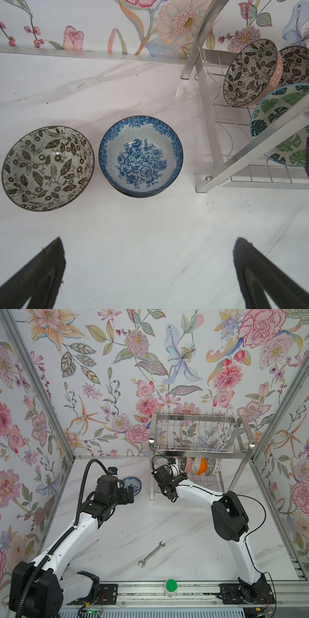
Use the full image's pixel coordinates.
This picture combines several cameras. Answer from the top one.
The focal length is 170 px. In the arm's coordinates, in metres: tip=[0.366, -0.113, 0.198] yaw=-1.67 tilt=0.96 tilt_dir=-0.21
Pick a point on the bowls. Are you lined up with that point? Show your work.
Bowls: at (140, 156)
Spot straight below the gripper: (131, 248)
Offset right in the image ≈ 0.008 m
Offset up in the image ≈ 0.127 m
Image right, in the arm's axes = (cos(yaw), sin(yaw)) = (cos(-1.67), sin(-1.67)) = (-0.099, -0.995)
Image up, in the arm's axes = (-sin(yaw), cos(yaw)) = (0.995, -0.099)
Move = offset right * image right + offset up * image up = 0.008 * (-0.099, -0.995) + 0.127 * (0.995, -0.099) = (0.126, -0.021) m
New position = tip + move = (0.366, -0.113) + (0.126, -0.021) = (0.492, -0.134) m
Distance to move = sqrt(0.126^2 + (-0.021)^2) = 0.128 m
Lined up (within 0.02 m)? 0.128 >= 0.02, so no
